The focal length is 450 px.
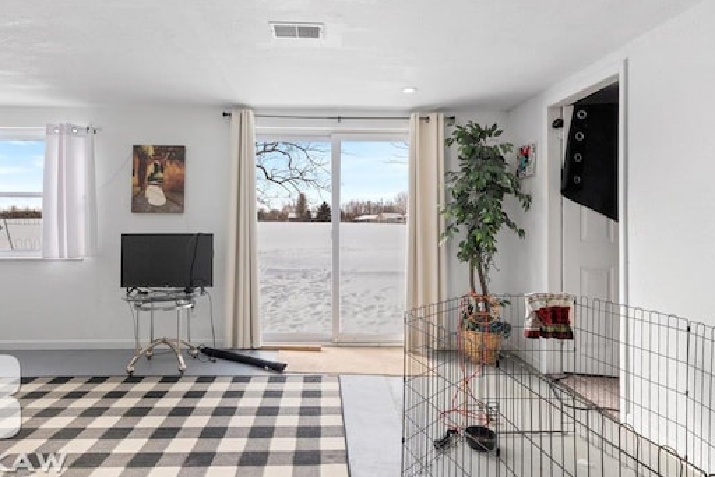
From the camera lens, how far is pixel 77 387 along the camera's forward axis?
3.18 meters

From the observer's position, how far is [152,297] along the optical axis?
3607mm

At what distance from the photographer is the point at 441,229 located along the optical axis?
13.9 ft

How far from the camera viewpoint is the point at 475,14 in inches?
90.8

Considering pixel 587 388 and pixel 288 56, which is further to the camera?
pixel 587 388

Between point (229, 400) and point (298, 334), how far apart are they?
56.1 inches

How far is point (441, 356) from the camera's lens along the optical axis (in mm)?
4306

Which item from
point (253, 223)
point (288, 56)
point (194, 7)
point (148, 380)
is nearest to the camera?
point (194, 7)

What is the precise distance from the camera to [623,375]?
9.22ft

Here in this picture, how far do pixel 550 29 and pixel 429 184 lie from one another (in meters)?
1.88

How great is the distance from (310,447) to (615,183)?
9.46 ft

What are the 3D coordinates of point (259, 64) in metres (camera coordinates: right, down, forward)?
(-0.67, -1.18, 3.00)

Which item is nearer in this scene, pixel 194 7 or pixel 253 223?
pixel 194 7

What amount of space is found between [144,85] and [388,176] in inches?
91.1

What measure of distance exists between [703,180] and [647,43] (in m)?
0.87

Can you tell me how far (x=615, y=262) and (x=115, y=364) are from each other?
4.17 meters

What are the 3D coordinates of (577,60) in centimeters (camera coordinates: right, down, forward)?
(144, -117, 300)

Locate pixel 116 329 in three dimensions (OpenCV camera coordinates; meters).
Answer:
(-2.26, 0.85, 4.14)

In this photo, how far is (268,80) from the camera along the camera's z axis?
333 cm

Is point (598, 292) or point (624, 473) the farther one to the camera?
point (598, 292)

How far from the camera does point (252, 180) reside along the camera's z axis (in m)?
4.10

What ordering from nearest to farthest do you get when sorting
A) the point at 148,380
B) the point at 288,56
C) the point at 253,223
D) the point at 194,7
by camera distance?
the point at 194,7, the point at 288,56, the point at 148,380, the point at 253,223

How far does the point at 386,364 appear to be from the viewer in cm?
389
